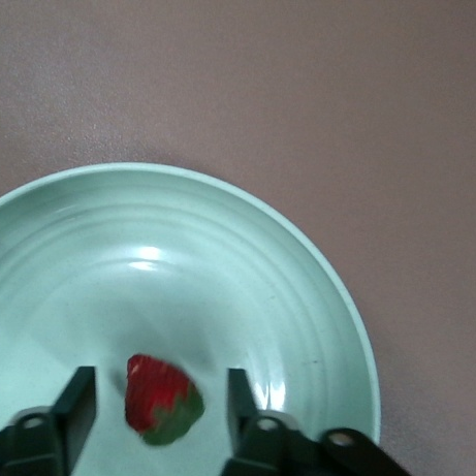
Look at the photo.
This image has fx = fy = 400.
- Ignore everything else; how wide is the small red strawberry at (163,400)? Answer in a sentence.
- A grasp on the small red strawberry at (163,400) requires a jaw opening of about 3.5 cm.
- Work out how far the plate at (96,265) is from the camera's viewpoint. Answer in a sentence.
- Seen from the camera, the plate at (96,265) lies at a depth of 17.6 cm.
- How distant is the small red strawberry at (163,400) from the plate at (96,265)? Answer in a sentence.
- The straight-line distance between the plate at (96,265) and the small red strawberry at (163,400) is 6.3 cm.
